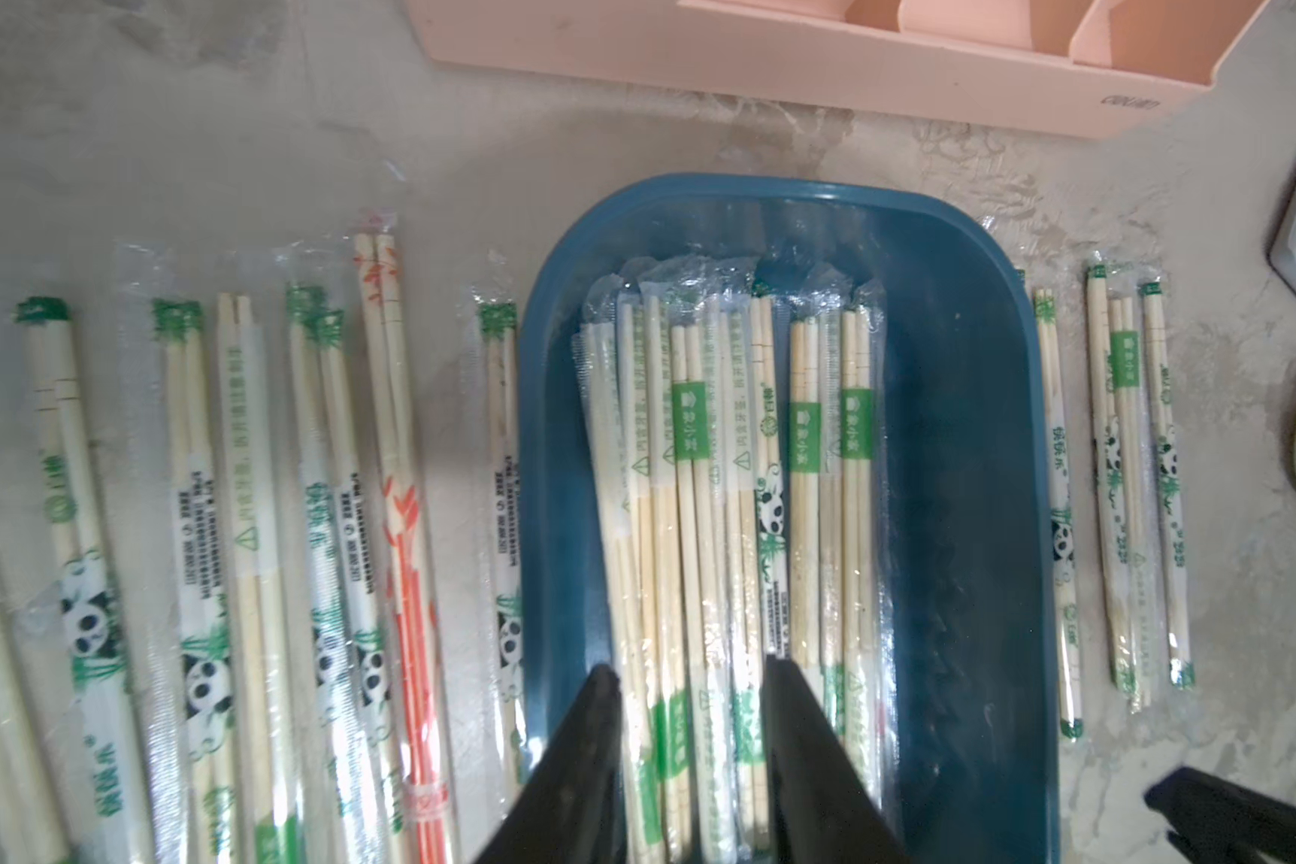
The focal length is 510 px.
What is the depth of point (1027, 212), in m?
0.236
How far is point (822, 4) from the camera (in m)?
0.190
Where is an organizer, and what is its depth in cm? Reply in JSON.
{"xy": [1167, 23], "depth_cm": 23.2}
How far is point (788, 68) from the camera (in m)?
0.185
